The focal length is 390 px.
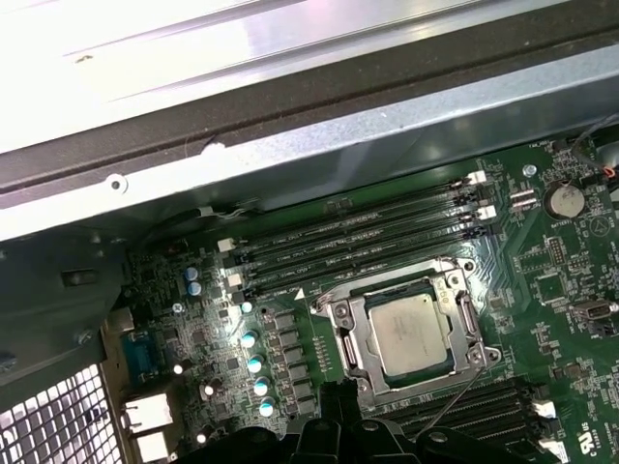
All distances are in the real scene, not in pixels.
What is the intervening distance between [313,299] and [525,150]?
0.158 meters

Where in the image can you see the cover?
[350, 340]

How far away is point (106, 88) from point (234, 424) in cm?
23.7

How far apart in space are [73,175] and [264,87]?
1.84 inches

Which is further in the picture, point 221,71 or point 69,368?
point 221,71

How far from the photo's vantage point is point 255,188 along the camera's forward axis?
0.558 ft

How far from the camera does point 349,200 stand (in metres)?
0.231

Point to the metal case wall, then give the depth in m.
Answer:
(319,144), 0.084 m

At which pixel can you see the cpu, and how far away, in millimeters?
(411, 333), 222 millimeters

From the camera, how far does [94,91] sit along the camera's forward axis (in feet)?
0.855

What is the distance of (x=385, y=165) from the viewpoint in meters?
0.182

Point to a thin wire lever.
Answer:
[451,401]

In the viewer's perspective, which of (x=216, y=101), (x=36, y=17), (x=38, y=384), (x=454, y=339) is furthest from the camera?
(x=36, y=17)

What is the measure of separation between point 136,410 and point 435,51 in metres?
0.213

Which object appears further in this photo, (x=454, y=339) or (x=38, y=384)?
(x=454, y=339)

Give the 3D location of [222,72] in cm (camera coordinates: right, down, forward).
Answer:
(-5.8, -11.3, 26.0)

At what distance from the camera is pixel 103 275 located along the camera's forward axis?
17.1 centimetres

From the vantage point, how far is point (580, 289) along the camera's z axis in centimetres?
23.0

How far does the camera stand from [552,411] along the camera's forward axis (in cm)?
20.9

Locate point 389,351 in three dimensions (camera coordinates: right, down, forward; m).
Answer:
(0.047, 0.066, 0.222)

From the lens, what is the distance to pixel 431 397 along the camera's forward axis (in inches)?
8.96
